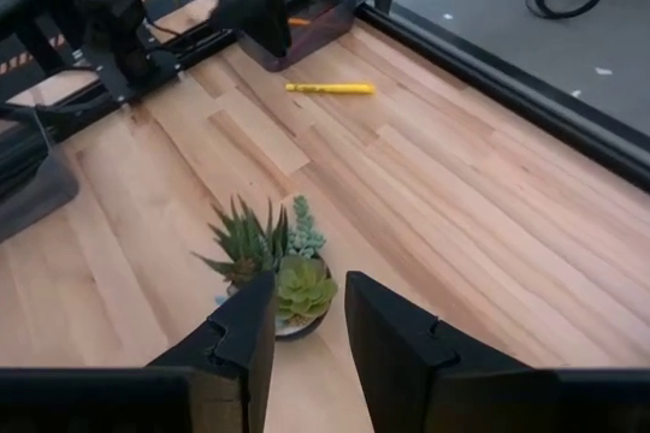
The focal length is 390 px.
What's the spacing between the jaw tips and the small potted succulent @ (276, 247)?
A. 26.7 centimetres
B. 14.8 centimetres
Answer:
A
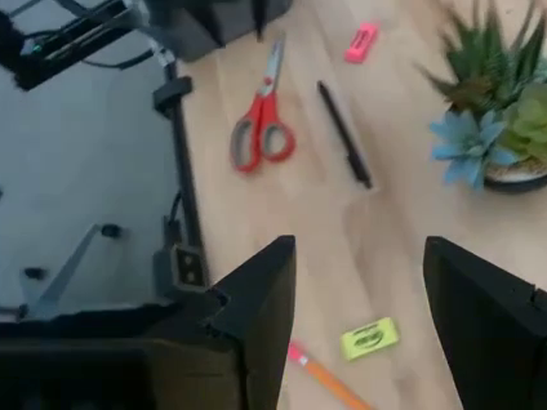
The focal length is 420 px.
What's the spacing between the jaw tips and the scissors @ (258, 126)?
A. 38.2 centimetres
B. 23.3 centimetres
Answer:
A
